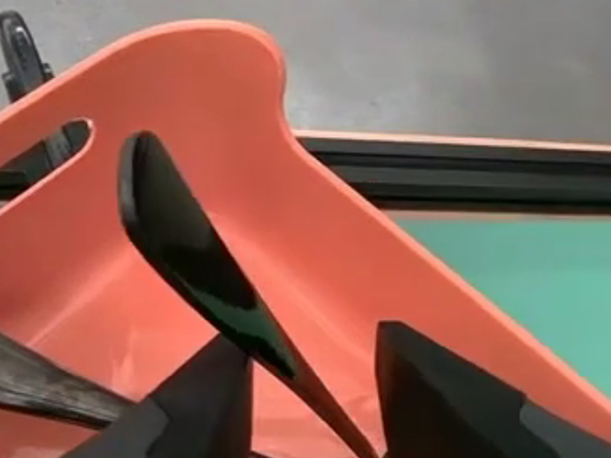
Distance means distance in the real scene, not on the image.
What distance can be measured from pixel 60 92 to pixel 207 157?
55 millimetres

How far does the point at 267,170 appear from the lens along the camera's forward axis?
18.9 cm

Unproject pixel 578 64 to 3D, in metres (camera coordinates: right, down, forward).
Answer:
(0.678, -0.412, 1.569)

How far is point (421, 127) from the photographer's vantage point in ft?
4.424

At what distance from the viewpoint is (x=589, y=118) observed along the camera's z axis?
1.482 metres

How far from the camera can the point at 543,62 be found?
1544 millimetres

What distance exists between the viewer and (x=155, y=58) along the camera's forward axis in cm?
15.7

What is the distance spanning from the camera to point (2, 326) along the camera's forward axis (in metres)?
0.169

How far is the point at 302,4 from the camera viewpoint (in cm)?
145.5

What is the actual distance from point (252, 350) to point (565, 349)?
0.167 meters

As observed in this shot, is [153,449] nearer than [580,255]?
Yes

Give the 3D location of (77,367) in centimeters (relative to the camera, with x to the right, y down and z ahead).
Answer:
(-7.0, 4.3, 17.9)

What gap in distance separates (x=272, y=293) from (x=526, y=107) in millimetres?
1387

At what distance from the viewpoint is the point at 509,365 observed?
0.578 ft

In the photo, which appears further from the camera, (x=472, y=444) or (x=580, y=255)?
(x=580, y=255)

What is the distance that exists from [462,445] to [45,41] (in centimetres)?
133.5

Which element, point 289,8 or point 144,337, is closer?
point 144,337
